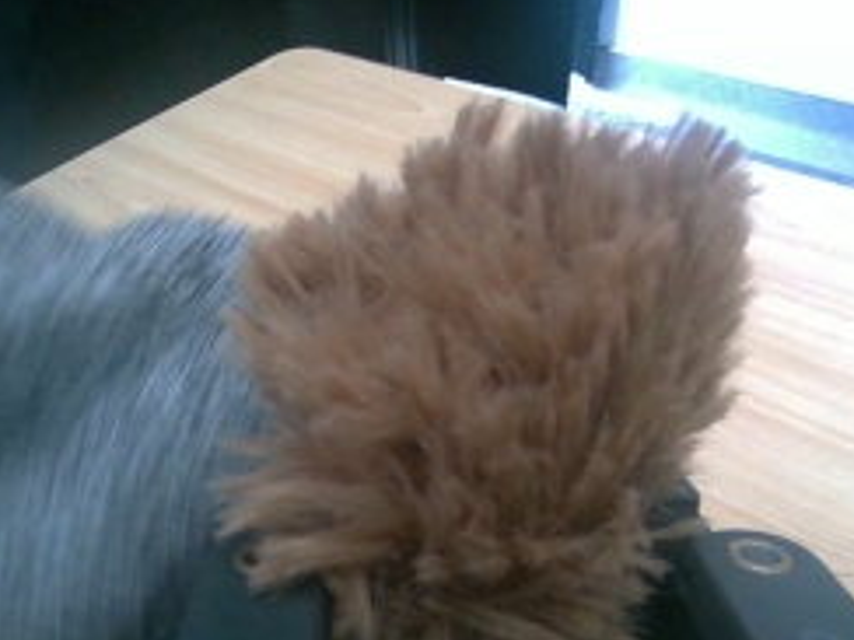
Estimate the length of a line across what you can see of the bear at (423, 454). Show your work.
Physical size ≈ 4.4 cm
Opposite edges: (254, 451), (688, 459)
Size in pixels = √((688 − 254)² + (459 − 451)²) = 434 px
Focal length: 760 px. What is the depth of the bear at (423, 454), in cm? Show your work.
Distance from the camera = focal length × physical size ÷ size in pixels = 760 × 4.4 ÷ 434 = 7.7 cm
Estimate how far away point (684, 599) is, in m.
0.074
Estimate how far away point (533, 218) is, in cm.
7.6
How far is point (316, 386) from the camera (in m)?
0.074
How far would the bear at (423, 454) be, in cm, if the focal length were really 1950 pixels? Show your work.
Distance from the camera = focal length × physical size ÷ size in pixels = 1950 × 4.4 ÷ 434 = 19.8 cm
